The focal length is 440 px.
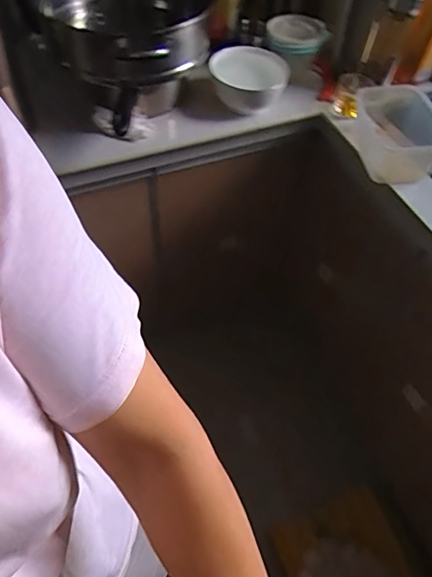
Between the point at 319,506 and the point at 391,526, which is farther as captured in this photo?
the point at 319,506

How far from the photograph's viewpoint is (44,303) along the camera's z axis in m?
0.213

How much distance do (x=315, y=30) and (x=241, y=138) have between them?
23.9cm

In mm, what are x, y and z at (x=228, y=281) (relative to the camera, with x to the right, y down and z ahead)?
(33, -19, 1182)

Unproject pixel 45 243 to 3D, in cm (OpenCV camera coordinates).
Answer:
(-8.1, -2.1, 20.8)

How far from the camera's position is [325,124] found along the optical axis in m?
0.834

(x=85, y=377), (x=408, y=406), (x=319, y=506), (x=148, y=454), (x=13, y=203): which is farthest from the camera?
(x=319, y=506)

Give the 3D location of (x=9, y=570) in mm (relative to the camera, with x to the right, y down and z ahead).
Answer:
(-114, 156, 243)

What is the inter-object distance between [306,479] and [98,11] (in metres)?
1.117

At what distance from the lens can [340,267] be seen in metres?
1.000

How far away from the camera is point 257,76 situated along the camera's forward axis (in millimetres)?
772

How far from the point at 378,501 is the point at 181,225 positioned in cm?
81.0

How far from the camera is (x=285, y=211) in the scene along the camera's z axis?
1035mm

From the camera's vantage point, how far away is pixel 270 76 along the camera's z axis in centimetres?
77.9

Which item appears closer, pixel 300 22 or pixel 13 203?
pixel 13 203

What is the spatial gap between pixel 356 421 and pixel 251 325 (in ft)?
1.169

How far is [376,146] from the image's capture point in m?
0.756

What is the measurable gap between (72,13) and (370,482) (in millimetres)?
1136

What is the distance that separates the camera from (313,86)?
0.918 metres

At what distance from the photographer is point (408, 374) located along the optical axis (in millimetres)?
948

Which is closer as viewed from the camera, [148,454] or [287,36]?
[148,454]

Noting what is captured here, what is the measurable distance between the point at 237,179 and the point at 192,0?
0.404m

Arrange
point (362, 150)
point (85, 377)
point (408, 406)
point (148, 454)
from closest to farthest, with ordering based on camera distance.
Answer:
1. point (85, 377)
2. point (148, 454)
3. point (362, 150)
4. point (408, 406)
